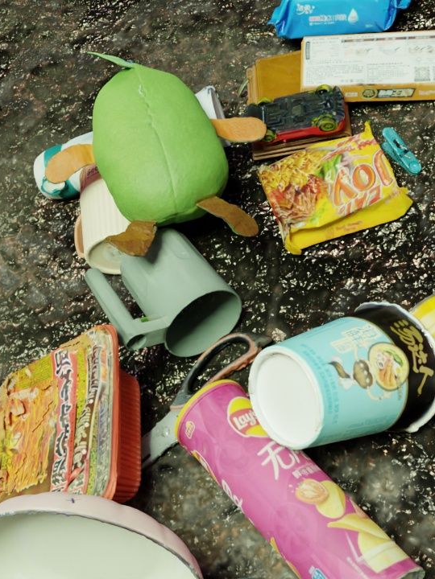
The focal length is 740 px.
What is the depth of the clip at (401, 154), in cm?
73.2
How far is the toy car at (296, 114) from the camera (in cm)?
75.9
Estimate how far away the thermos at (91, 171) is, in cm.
84.1
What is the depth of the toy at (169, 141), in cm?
73.3
